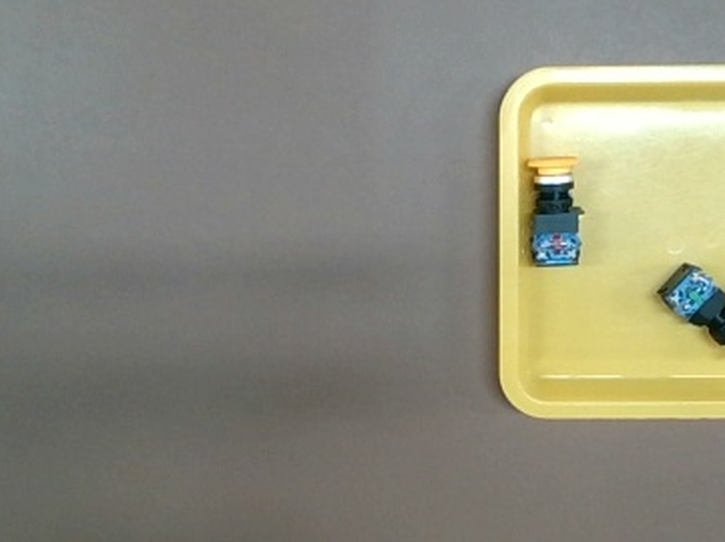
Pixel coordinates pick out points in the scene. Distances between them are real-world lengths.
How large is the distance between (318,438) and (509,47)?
34.6 centimetres

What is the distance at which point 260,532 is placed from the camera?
666mm

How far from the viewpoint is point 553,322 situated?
0.60 metres

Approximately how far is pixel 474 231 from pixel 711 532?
0.32m

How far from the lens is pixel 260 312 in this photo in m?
0.64

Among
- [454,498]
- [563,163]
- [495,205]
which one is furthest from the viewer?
[454,498]

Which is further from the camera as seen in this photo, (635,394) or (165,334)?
(165,334)

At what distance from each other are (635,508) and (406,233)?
295 mm

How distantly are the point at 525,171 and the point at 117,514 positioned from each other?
44.7 centimetres

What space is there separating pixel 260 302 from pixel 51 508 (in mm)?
263

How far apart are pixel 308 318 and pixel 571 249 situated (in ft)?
0.70

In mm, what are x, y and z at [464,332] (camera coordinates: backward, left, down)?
(-615, -82, 49)

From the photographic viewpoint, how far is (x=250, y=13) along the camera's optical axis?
0.60m

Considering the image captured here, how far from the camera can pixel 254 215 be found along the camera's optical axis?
2.044 feet

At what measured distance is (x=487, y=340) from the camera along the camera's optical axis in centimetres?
61.4

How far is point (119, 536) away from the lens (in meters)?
0.68

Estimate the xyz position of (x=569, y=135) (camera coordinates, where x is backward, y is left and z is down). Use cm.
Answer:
(-58.1, -15.7, -10.3)

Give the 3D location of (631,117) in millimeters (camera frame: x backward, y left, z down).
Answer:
(-572, -203, -116)

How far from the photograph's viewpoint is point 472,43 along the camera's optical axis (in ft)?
1.90

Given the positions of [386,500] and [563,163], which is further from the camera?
[386,500]

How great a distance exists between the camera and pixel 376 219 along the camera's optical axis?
0.61m

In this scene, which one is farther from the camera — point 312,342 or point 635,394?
point 312,342

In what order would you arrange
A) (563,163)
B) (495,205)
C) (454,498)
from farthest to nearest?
(454,498), (495,205), (563,163)
